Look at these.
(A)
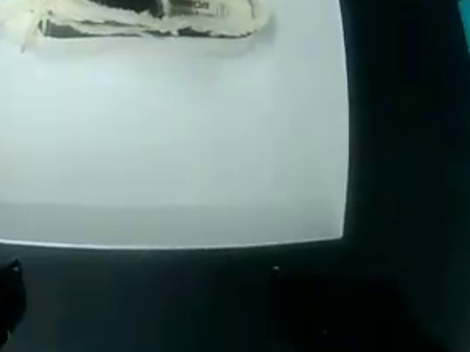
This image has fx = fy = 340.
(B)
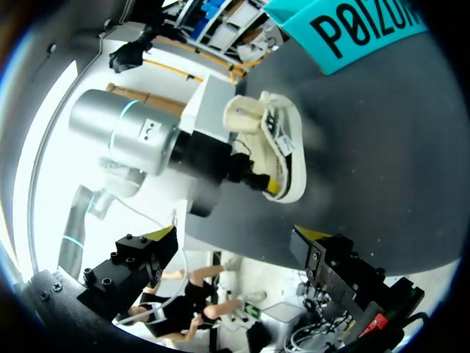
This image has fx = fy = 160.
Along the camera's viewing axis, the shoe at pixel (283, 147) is 258 mm out.
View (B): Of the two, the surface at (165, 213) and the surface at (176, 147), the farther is the surface at (165, 213).
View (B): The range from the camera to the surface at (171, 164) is 196 mm.
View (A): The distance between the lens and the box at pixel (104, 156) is 323 mm.
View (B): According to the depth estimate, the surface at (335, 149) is 224 mm from the camera.
